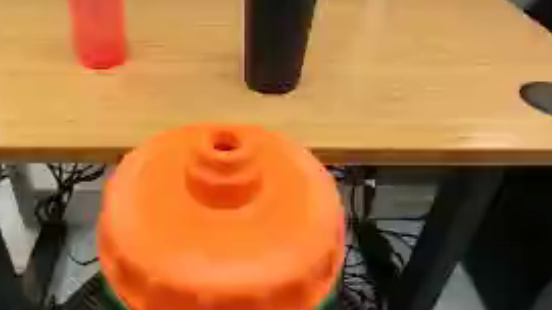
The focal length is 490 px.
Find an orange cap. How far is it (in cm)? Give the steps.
Position in the image: (223, 229)
Opposite edges: (98, 233), (343, 233)
Size in pixels = 343 - 98 = 245 px
True size ≈ 6.3 cm
Distance from the camera = focal length · true size / size in pixels = 490 · 6.3 / 245 = 12.6 cm
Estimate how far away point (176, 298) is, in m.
0.12
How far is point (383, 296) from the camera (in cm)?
115.1
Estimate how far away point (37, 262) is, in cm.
121.1
